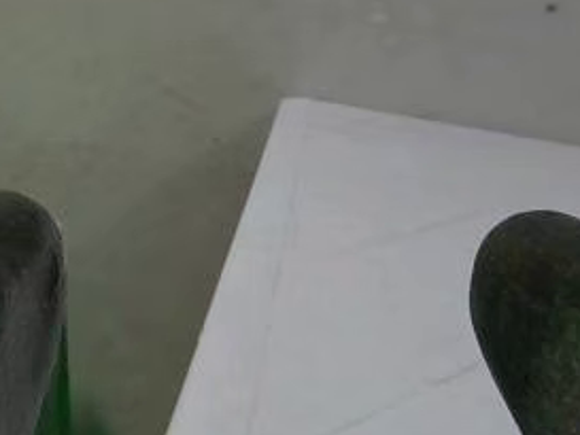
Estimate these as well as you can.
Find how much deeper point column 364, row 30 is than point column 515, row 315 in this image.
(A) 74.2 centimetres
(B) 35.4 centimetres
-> (A)
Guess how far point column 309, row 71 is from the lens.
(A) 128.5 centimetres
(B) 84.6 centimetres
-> (B)
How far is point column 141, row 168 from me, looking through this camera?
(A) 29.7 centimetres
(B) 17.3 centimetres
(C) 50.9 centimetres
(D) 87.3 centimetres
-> (D)
